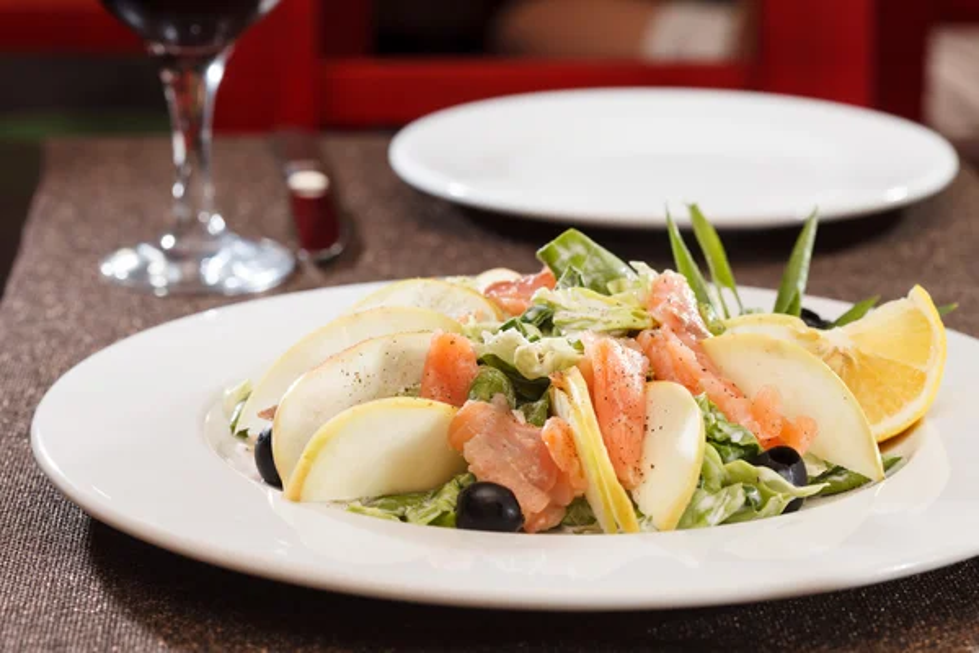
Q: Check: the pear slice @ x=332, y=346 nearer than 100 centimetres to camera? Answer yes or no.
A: Yes
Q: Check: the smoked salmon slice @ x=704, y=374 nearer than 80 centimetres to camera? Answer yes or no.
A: Yes
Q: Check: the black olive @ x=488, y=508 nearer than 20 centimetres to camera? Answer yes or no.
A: No
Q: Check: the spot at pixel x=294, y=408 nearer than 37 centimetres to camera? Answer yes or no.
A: No
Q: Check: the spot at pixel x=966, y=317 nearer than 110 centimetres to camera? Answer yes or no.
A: Yes
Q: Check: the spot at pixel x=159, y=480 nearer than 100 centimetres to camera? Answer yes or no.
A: Yes
